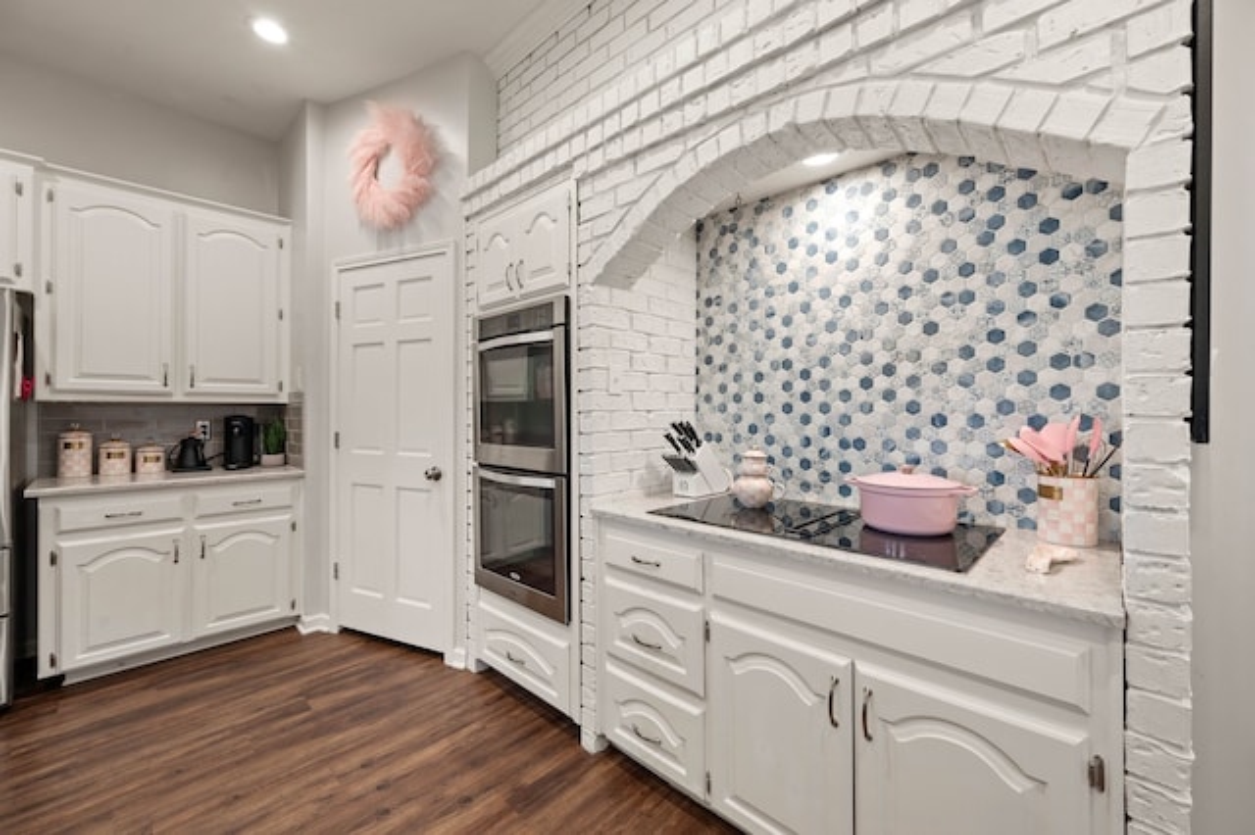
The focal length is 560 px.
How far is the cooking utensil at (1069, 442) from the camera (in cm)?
144.1
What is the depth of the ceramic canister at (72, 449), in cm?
278.1
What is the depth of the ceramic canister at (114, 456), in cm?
286.8
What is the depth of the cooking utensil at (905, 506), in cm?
152.8
